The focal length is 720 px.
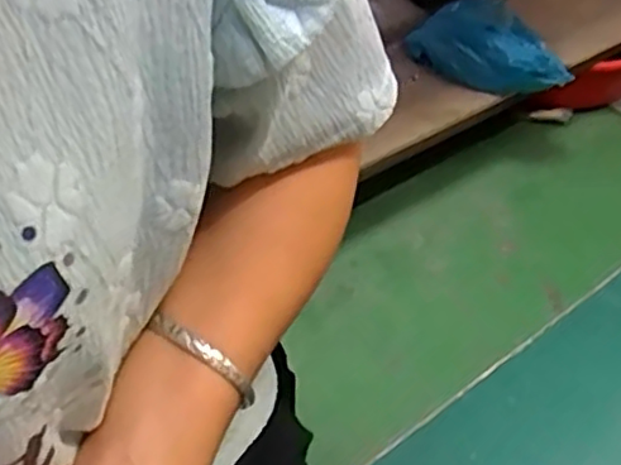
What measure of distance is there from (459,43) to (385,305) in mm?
471

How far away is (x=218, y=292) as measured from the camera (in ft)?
1.123

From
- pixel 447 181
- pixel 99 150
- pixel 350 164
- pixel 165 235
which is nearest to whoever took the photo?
pixel 99 150

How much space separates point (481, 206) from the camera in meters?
1.361

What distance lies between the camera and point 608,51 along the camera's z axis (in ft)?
4.681

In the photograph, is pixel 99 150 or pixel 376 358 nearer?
pixel 99 150

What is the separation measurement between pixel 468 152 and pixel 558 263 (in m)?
0.364

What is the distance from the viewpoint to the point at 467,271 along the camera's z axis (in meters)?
1.258

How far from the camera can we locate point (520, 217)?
1.323 meters

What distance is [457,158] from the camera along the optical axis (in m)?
1.483

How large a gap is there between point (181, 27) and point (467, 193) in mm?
1203

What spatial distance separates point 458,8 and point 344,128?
975mm

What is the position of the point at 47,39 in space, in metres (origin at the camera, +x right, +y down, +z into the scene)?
(-0.067, -0.050, 0.193)

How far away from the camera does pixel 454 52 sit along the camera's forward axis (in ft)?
4.071

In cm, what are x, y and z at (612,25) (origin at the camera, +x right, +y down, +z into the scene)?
(63.8, -43.7, 145.4)

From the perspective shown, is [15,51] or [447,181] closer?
[15,51]

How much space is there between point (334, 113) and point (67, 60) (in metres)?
0.163

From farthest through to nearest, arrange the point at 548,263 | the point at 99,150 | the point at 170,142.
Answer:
1. the point at 548,263
2. the point at 170,142
3. the point at 99,150

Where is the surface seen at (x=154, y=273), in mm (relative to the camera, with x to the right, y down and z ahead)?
(-63, 17, 305)

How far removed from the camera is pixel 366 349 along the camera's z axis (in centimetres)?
112.1

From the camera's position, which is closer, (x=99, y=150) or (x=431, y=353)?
(x=99, y=150)

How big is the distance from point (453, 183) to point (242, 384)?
1144 millimetres

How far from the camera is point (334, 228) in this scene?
36.3 centimetres
